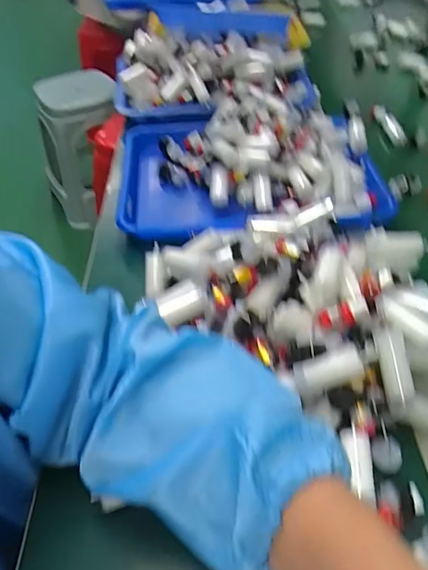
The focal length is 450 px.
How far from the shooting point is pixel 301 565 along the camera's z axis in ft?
0.671

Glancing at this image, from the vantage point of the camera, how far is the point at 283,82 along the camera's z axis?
2.655ft

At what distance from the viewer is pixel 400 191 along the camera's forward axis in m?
0.542

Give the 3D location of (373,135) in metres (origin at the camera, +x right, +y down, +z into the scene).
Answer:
(0.265, -0.249, 0.753)

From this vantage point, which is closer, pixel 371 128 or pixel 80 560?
pixel 80 560

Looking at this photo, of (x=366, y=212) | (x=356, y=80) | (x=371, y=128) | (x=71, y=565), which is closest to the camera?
(x=71, y=565)

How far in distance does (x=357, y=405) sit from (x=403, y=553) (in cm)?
13.6

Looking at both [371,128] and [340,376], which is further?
[371,128]

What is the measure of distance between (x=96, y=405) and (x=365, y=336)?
0.208m

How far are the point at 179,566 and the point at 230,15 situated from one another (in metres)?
0.995

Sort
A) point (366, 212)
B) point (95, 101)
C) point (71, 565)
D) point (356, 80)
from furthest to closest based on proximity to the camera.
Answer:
point (95, 101), point (356, 80), point (366, 212), point (71, 565)

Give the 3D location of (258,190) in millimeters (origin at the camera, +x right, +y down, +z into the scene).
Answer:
(55, -117, 558)

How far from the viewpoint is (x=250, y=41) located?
0.791m

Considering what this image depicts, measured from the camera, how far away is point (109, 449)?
271 mm

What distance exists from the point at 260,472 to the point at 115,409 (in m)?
0.098

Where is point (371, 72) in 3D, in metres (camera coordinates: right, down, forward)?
(0.334, -0.450, 0.959)

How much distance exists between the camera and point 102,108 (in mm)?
1595

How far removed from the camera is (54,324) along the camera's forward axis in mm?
258

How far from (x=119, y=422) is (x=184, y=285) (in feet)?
0.542

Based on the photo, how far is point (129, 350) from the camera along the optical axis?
11.05 inches

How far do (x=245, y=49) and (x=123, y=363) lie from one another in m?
0.668

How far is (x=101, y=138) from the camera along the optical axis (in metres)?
1.370

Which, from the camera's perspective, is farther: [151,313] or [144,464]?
[151,313]
